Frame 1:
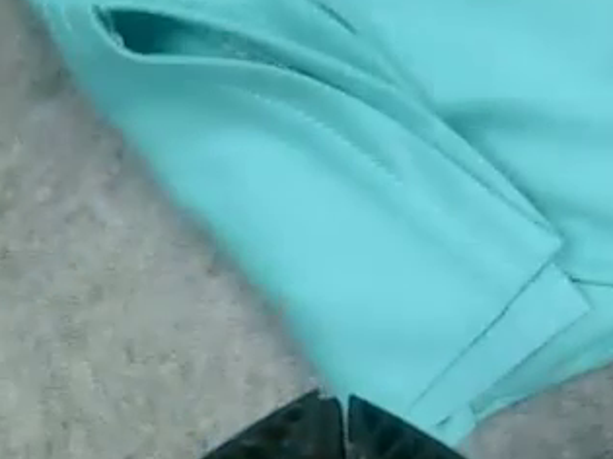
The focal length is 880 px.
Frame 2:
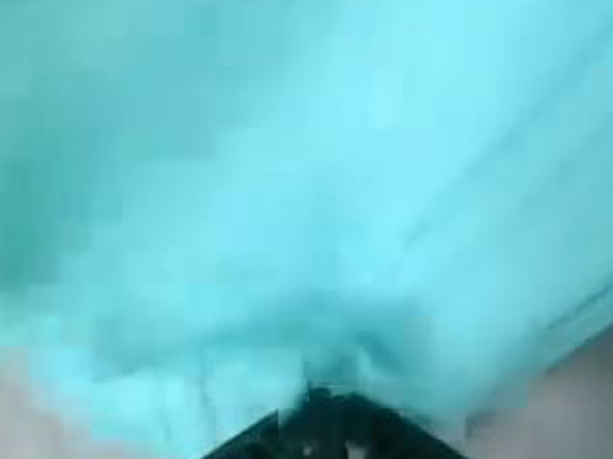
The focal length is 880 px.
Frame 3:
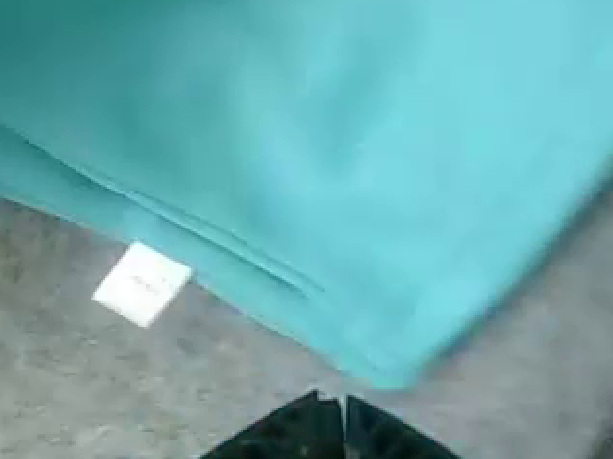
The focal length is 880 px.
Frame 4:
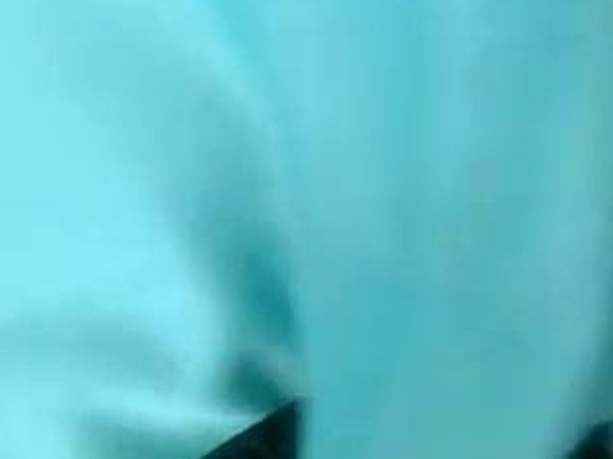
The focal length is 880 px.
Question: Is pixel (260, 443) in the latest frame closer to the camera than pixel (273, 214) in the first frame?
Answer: yes

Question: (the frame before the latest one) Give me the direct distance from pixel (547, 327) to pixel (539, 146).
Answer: 0.048 m

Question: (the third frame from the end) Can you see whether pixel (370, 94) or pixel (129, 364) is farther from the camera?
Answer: pixel (129, 364)

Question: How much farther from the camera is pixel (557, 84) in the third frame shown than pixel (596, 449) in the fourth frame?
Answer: 0.089 m

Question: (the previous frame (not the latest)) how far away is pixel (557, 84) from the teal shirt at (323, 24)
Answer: 0.055 m

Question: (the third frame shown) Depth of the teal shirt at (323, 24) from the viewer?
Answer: 0.203 m

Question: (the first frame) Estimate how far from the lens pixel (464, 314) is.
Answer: 0.209 m

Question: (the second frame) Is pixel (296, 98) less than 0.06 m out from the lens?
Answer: no

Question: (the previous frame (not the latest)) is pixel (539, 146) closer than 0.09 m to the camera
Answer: no

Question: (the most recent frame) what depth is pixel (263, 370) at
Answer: 0.126 m

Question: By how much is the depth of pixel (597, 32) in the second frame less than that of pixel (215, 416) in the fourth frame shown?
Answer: 0.025 m

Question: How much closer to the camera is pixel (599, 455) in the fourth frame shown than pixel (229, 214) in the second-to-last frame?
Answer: 0.107 m

